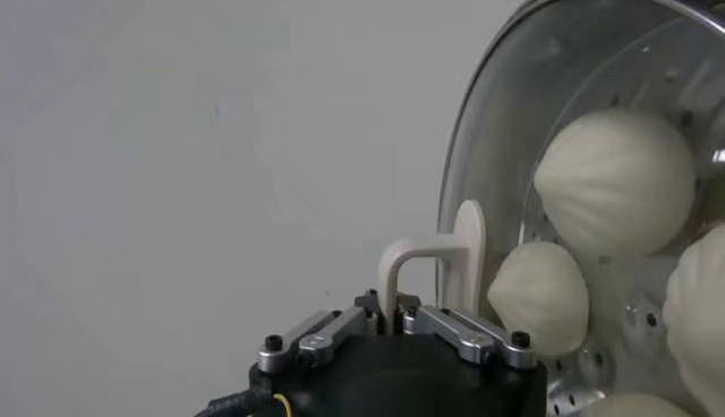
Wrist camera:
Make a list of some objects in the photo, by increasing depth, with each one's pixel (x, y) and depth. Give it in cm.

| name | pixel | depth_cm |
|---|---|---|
| white steamed bun | [693, 312] | 11.3 |
| white steamed bun | [613, 181] | 16.5 |
| white steamed bun | [539, 290] | 23.7 |

